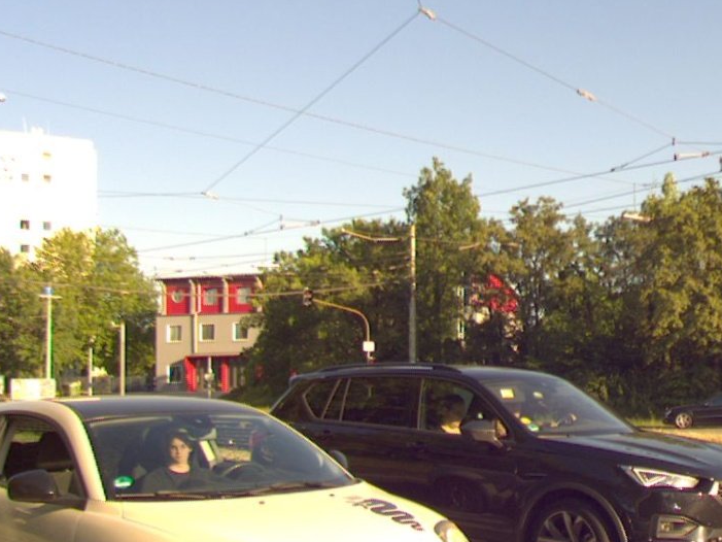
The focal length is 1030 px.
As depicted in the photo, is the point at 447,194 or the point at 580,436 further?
the point at 447,194

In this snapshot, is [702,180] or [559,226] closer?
[702,180]

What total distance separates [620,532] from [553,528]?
0.46 m

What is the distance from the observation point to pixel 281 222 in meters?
27.3

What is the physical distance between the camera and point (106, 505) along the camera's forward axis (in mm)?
4638

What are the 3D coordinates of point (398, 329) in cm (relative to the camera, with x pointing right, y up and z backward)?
(247, -358, -6564)

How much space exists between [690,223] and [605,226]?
52.0ft

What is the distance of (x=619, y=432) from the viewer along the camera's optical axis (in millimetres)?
8200

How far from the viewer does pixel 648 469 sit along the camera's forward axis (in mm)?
6853

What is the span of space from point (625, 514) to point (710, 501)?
0.82 m

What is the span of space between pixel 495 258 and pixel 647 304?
1079cm

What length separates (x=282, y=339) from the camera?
7525cm

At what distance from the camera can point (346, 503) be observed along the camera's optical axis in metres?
4.80

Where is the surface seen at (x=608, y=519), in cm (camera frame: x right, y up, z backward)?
(166, -162, -668)

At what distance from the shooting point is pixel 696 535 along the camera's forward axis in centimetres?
703

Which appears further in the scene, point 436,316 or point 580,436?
point 436,316

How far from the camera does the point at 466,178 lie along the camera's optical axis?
61.4 metres

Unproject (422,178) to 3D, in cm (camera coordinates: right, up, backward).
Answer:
(396, 553, -6437)

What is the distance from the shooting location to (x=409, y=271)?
62.1 meters

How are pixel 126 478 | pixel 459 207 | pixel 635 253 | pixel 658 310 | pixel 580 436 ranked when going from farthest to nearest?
pixel 459 207, pixel 635 253, pixel 658 310, pixel 580 436, pixel 126 478

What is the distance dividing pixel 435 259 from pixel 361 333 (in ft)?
26.3

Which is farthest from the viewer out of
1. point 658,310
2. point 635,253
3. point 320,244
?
point 320,244

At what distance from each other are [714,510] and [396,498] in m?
3.02
